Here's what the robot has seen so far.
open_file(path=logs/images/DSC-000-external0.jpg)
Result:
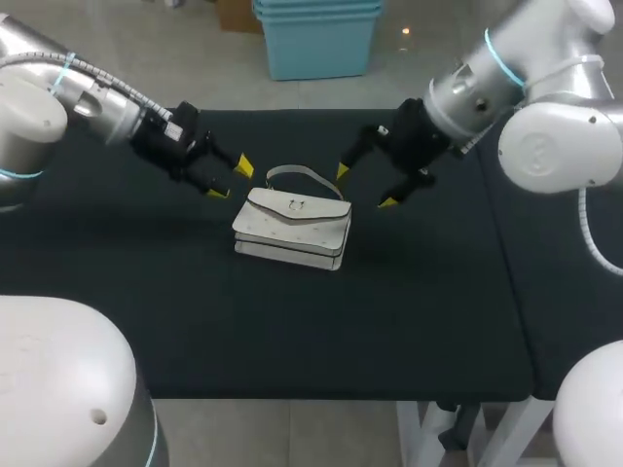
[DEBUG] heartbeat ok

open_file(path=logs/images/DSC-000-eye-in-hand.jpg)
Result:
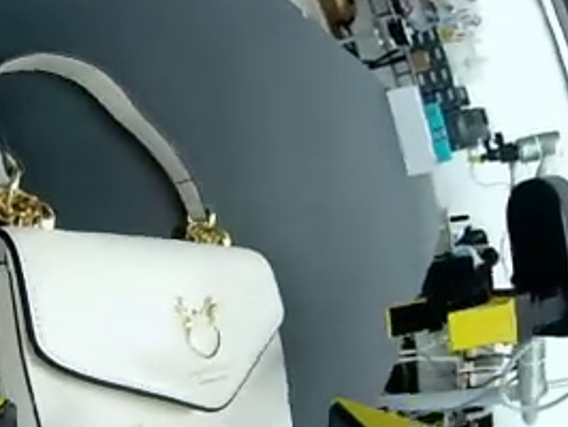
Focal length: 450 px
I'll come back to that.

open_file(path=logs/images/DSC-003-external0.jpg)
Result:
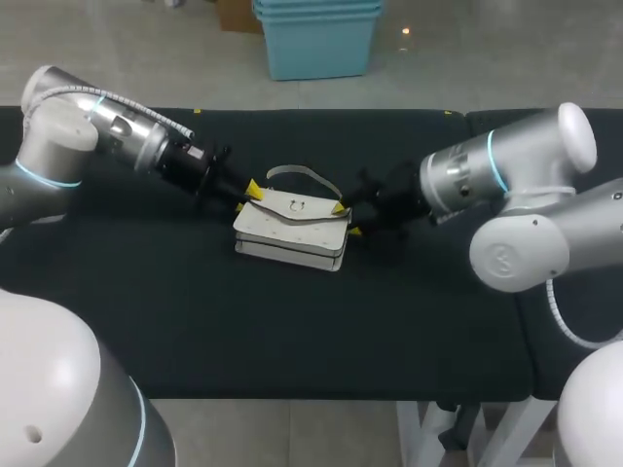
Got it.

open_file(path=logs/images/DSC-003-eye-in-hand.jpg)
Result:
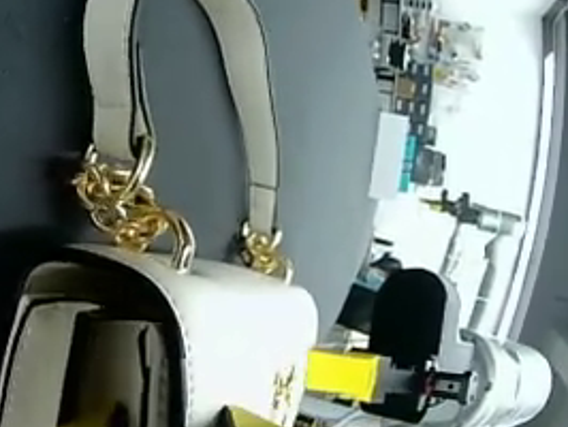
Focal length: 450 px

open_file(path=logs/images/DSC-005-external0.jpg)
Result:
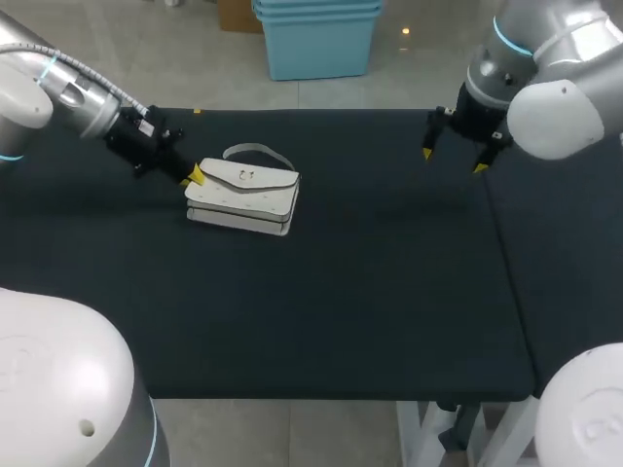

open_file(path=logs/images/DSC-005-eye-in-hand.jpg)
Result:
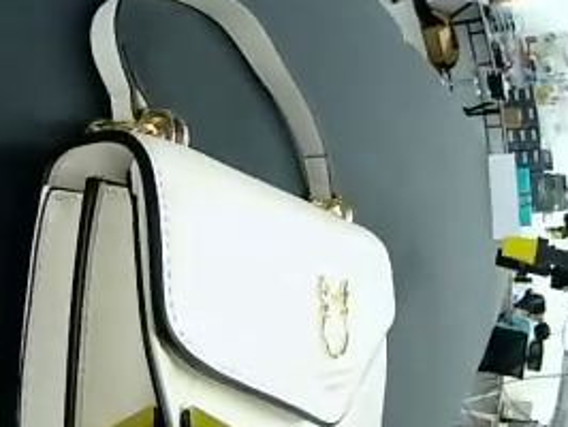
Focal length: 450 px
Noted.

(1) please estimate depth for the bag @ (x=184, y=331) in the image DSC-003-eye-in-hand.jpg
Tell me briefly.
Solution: 90 millimeters or so.
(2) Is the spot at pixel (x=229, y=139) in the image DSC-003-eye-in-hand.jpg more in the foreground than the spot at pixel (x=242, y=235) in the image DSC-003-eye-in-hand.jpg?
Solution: yes
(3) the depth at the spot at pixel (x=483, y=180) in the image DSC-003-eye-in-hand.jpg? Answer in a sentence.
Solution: Its depth is about 5649 millimeters.
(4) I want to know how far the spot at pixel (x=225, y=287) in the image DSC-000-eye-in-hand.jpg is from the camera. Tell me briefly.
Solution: 249 millimeters, roughly.
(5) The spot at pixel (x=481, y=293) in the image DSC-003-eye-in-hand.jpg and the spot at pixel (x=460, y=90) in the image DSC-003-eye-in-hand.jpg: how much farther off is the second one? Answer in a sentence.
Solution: The spot at pixel (x=460, y=90) in the image DSC-003-eye-in-hand.jpg sits 4022 millimeters further back.
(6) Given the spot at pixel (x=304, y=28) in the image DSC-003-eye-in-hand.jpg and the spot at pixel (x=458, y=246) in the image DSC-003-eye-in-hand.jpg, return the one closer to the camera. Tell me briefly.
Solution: Closer: the spot at pixel (x=304, y=28) in the image DSC-003-eye-in-hand.jpg
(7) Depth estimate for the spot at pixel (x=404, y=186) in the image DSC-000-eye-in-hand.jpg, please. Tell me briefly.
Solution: Approximately 1443 millimeters.
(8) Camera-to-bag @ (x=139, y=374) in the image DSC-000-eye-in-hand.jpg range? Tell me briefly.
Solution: 172 millimeters, roughly.
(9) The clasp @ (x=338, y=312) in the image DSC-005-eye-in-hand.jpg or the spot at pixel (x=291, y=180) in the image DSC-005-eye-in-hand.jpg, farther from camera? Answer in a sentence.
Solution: The spot at pixel (x=291, y=180) in the image DSC-005-eye-in-hand.jpg, it's more distant.
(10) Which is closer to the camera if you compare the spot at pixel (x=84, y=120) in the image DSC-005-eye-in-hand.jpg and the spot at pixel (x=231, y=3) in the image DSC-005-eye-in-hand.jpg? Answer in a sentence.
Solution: The closer one is the spot at pixel (x=84, y=120) in the image DSC-005-eye-in-hand.jpg.
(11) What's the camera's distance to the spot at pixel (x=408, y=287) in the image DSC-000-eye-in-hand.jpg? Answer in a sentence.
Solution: The camera is 1194 millimeters from the spot at pixel (x=408, y=287) in the image DSC-000-eye-in-hand.jpg.
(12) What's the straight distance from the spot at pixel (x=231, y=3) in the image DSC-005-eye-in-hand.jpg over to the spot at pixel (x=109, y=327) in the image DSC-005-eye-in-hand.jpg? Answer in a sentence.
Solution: It's about 176 millimeters.
